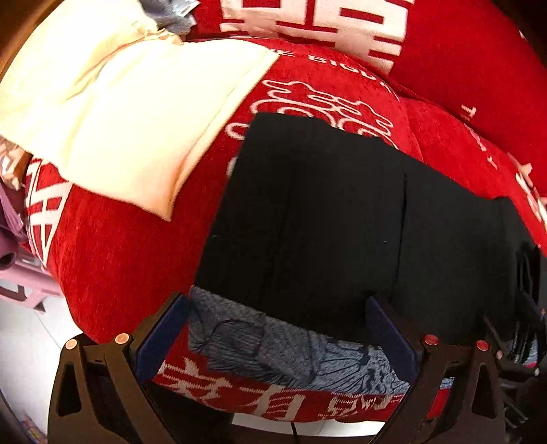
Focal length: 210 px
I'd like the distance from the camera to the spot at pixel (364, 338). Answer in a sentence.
The spot at pixel (364, 338) sits 103 millimetres from the camera.
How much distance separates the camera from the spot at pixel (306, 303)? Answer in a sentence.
Seen from the camera, the spot at pixel (306, 303) lies at a depth of 107 millimetres.
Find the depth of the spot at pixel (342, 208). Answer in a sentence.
The depth of the spot at pixel (342, 208) is 118 millimetres.
